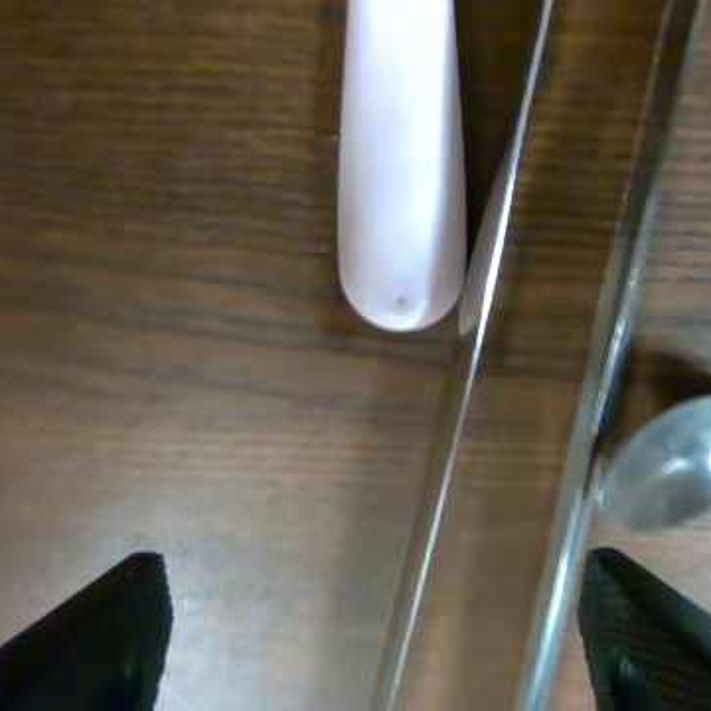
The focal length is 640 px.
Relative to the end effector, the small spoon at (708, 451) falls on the right.
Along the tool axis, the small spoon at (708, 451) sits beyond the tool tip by 2.0 cm.
